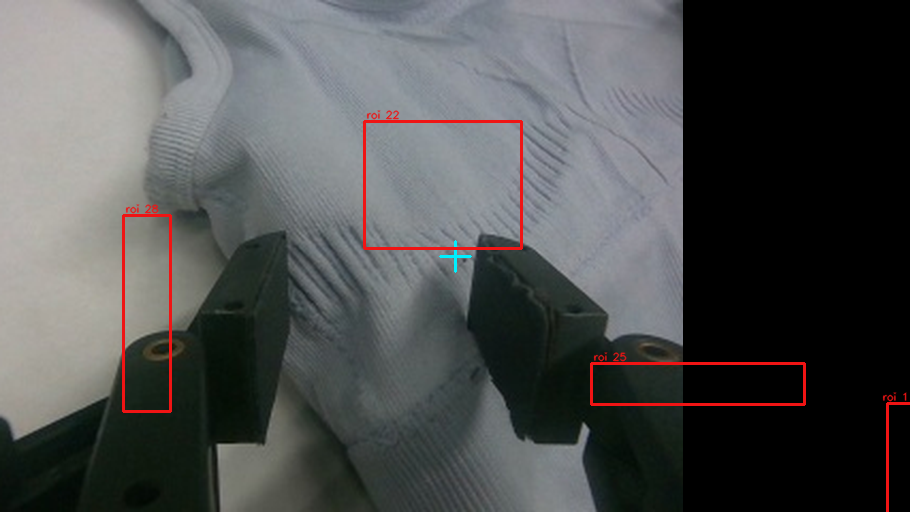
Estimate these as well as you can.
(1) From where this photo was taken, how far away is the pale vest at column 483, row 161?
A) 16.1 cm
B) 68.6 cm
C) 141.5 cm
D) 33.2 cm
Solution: A
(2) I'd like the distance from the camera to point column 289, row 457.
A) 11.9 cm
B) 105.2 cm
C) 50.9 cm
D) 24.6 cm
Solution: A
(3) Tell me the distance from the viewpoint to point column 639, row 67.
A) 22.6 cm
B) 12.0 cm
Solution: A
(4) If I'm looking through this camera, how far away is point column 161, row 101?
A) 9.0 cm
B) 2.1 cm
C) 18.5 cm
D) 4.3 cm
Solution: C
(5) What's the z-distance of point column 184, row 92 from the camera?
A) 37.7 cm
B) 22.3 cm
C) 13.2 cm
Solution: C
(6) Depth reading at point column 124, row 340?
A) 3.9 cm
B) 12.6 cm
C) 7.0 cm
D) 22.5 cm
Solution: B
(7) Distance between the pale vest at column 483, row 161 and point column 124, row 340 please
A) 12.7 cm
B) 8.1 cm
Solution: A
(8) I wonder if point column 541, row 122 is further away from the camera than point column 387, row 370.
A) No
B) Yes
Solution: B
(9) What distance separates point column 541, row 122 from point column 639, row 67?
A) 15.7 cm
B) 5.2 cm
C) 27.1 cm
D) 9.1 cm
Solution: D
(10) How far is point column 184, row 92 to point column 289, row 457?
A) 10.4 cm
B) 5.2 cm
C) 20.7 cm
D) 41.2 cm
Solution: A
